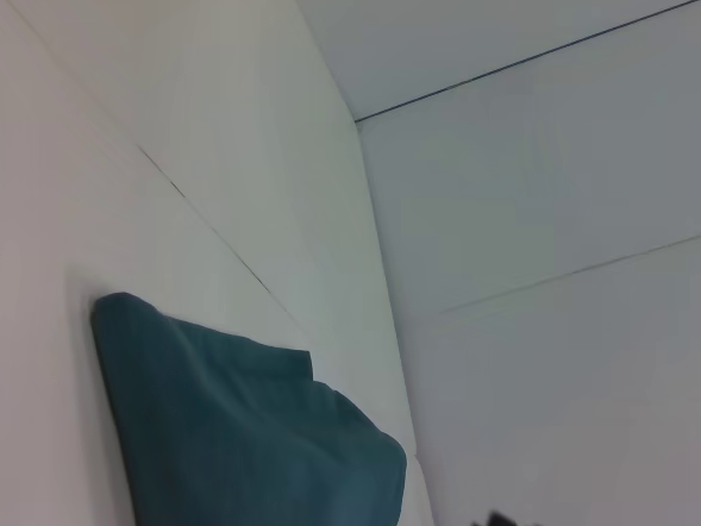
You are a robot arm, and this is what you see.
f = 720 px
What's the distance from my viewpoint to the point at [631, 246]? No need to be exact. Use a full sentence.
The point at [631, 246] sits 96 cm from the camera.
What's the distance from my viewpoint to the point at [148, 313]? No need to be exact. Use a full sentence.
The point at [148, 313] sits 31 cm from the camera.
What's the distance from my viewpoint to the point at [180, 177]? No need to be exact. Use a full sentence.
The point at [180, 177] sits 44 cm from the camera.
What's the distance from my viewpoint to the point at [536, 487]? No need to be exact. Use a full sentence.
The point at [536, 487] sits 83 cm from the camera.
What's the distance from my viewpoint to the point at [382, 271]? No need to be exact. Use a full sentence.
The point at [382, 271] sits 105 cm from the camera.
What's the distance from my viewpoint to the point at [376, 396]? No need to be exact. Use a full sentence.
The point at [376, 396] sits 76 cm from the camera.
